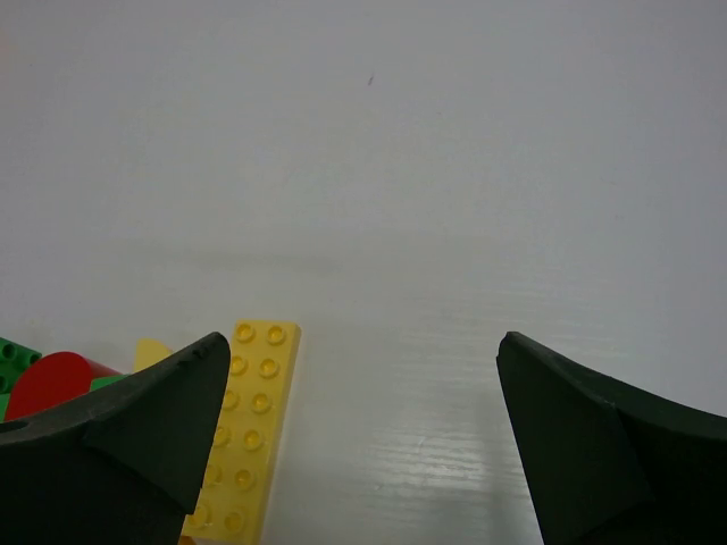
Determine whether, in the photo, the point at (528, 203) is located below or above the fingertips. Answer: above
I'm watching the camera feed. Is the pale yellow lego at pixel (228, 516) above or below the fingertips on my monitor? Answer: below
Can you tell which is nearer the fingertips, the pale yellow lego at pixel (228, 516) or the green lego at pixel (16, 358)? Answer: the pale yellow lego
